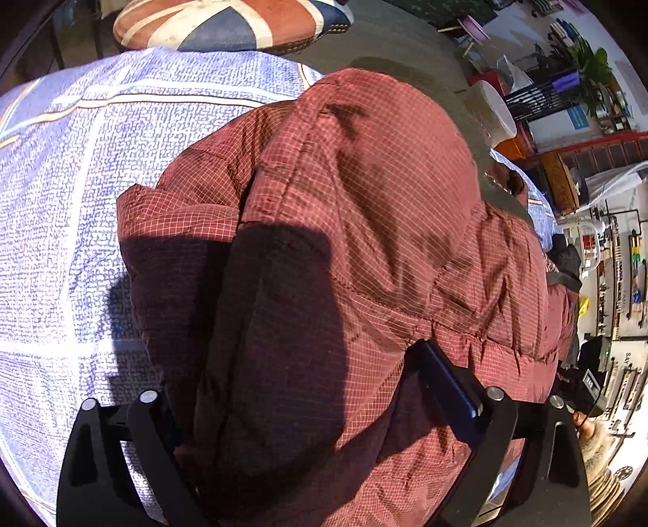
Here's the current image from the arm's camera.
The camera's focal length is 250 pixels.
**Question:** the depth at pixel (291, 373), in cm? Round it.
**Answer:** approx. 7 cm

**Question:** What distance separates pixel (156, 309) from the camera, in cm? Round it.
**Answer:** approx. 7 cm

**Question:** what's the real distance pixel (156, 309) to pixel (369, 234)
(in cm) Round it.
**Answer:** approx. 8 cm

